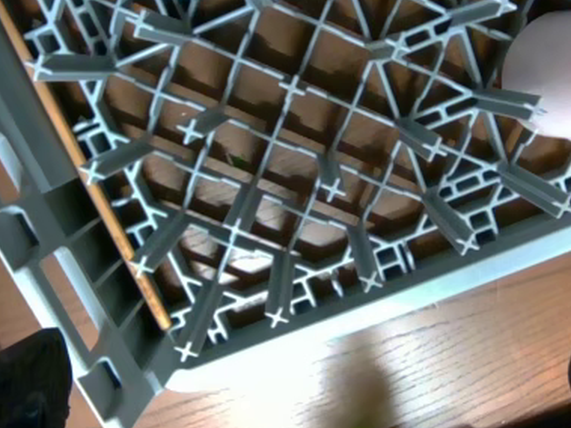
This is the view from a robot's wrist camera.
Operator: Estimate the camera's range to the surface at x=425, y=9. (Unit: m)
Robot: 0.288 m
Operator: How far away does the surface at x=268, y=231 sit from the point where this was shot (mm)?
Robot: 344 mm
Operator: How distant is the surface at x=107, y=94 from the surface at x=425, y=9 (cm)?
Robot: 20.8 cm
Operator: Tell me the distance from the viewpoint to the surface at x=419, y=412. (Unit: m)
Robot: 0.384 m
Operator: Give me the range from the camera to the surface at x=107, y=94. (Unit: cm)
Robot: 31.9 cm
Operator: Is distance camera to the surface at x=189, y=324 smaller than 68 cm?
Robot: Yes
